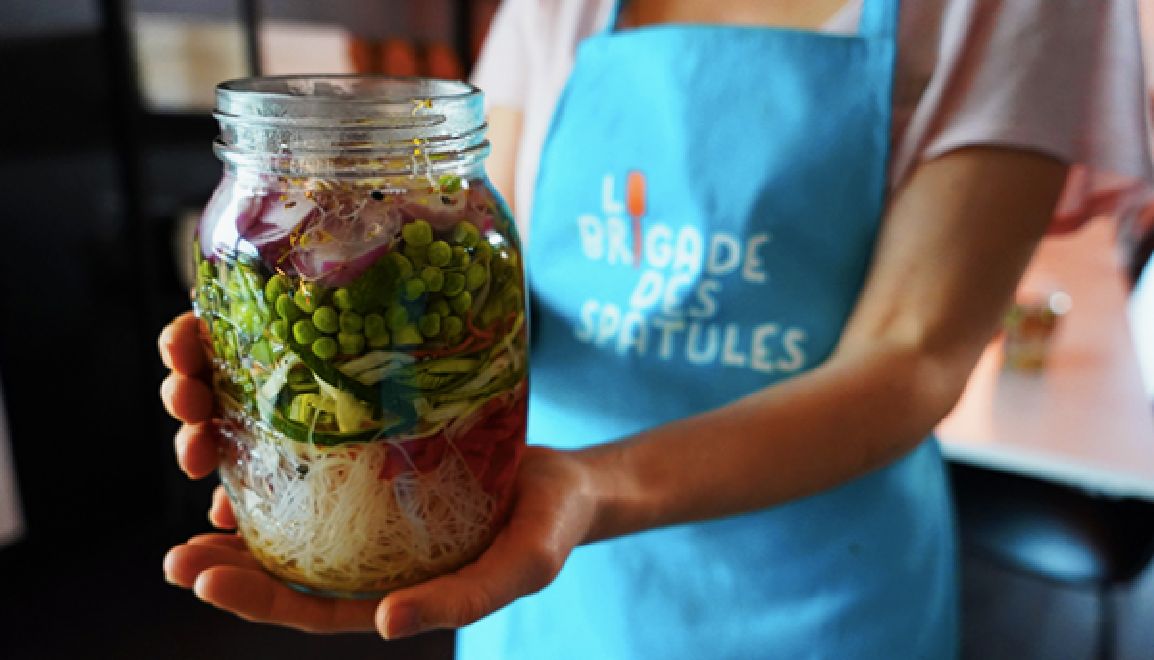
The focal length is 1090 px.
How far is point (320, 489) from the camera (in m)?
0.348
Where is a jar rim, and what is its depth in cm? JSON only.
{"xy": [349, 122], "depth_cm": 33.5}
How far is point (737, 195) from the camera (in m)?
0.498
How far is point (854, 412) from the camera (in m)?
0.422
